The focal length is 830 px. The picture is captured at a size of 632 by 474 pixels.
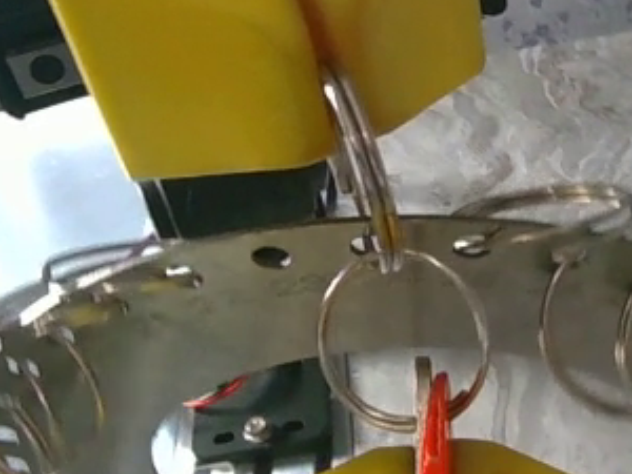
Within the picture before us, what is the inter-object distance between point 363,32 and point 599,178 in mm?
485

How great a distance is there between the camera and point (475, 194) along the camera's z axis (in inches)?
21.36

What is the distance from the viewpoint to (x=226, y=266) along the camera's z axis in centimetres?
9.3

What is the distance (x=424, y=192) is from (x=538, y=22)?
268mm

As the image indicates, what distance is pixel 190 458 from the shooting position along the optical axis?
431 mm

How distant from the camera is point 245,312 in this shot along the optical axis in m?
0.098

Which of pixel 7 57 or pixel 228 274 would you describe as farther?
pixel 7 57

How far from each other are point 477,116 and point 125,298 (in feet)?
1.767

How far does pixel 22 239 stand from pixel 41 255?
2.9 cm

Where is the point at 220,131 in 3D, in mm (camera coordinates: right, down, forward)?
(-10, -11, 90)

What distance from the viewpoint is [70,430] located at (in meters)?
0.109

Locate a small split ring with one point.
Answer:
[405, 344]

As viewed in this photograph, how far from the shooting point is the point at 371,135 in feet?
0.268

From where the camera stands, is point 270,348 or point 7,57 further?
point 7,57

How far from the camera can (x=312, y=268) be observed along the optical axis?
92mm

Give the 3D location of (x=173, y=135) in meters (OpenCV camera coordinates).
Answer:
(-0.016, -0.011, 0.094)

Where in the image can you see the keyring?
(232, 270)

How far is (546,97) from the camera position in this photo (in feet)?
2.002

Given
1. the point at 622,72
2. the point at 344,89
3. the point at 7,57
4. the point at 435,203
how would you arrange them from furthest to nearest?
the point at 622,72
the point at 435,203
the point at 7,57
the point at 344,89
